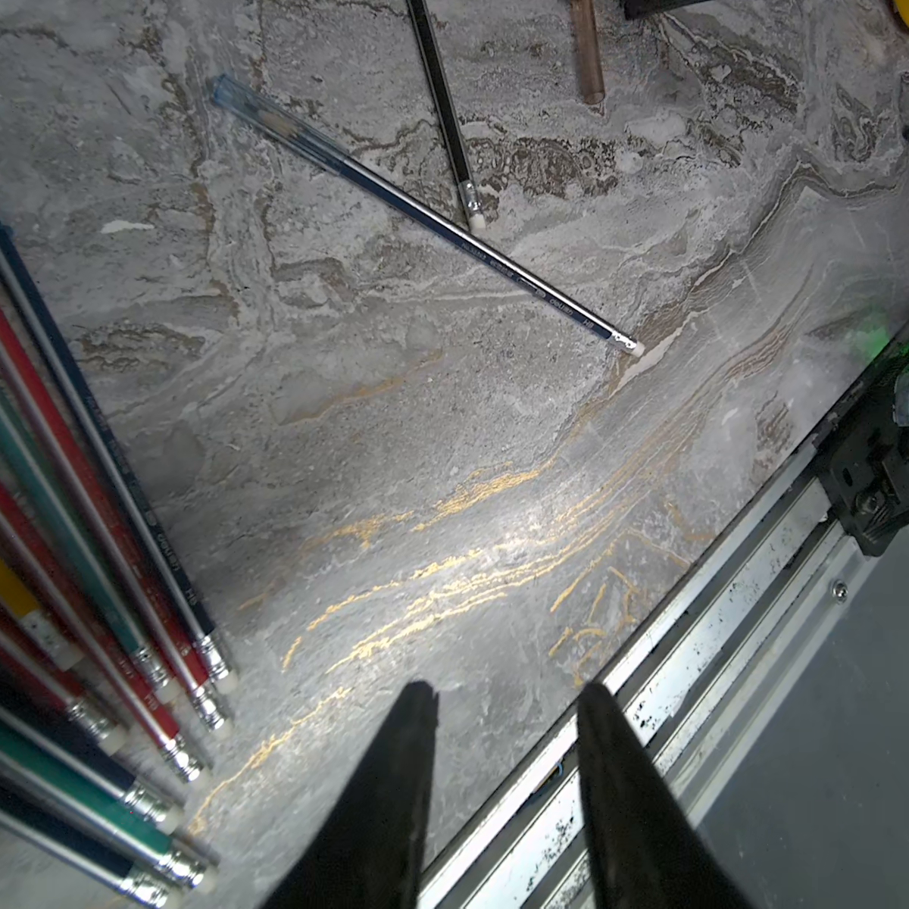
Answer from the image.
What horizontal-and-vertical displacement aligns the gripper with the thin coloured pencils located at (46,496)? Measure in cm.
14.0 left; 0.2 up
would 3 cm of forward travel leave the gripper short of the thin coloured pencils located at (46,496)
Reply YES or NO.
YES
